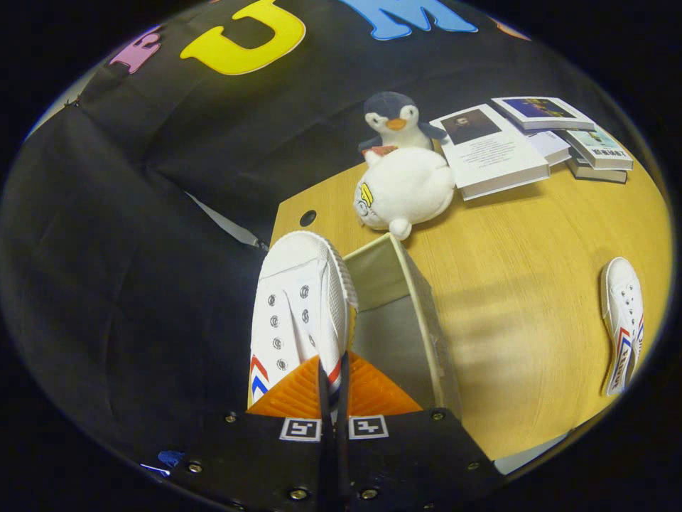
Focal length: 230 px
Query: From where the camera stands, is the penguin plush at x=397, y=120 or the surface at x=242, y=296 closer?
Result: the penguin plush at x=397, y=120
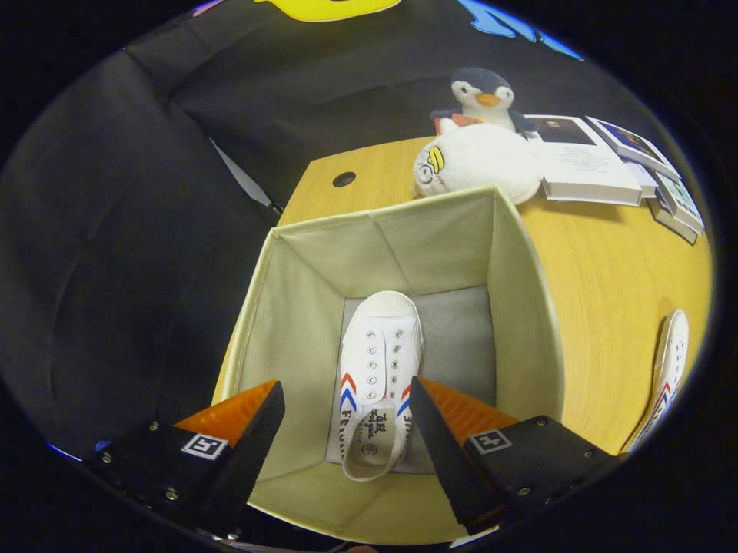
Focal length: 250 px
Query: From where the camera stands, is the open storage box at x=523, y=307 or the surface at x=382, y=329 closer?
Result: the open storage box at x=523, y=307
